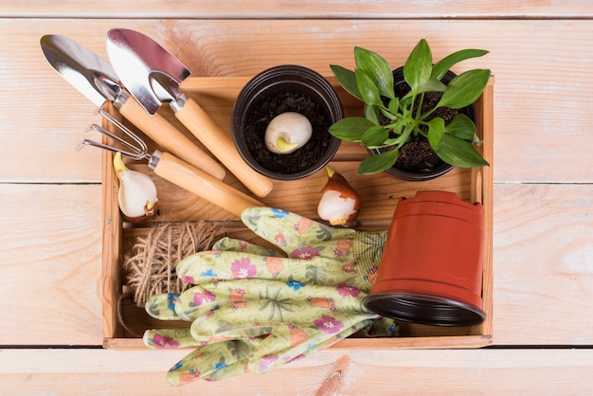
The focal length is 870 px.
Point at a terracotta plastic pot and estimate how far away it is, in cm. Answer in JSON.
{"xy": [432, 262], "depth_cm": 75.7}
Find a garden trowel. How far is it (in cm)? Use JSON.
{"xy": [110, 90], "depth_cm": 85.8}
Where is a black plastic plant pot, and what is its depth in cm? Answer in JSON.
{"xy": [440, 164], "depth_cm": 81.2}
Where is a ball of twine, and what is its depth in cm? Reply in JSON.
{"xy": [165, 257], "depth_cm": 85.2}
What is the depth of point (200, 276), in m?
0.841
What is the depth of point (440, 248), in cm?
76.0
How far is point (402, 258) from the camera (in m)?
0.769
